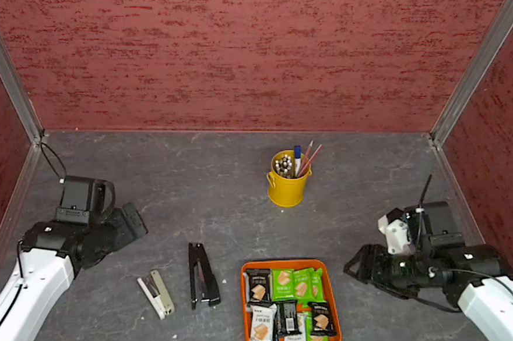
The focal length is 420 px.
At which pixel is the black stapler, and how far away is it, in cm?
(204, 289), 90.8 cm
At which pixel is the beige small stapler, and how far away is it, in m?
(160, 299), 0.889 m
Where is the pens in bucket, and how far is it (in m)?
(296, 164), 1.040 m
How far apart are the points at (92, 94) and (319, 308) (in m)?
0.803
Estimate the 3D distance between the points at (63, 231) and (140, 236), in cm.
19.8
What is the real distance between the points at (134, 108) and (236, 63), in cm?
32.5
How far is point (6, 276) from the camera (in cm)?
94.8
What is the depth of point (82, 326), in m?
0.879
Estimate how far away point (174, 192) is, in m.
1.102
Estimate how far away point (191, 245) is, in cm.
97.3
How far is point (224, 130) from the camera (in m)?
1.284
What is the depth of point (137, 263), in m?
0.973
